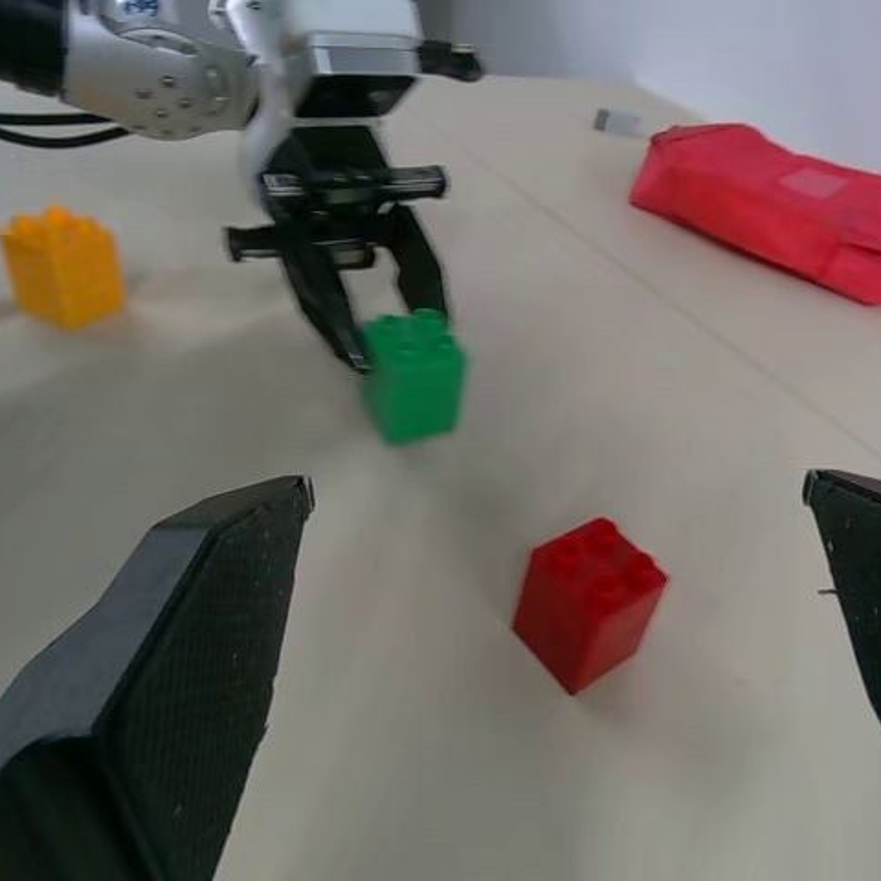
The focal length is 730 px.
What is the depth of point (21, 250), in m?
0.298
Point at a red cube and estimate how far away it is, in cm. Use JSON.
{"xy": [590, 597], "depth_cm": 20.6}
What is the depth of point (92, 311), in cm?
32.3
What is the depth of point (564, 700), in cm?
22.3
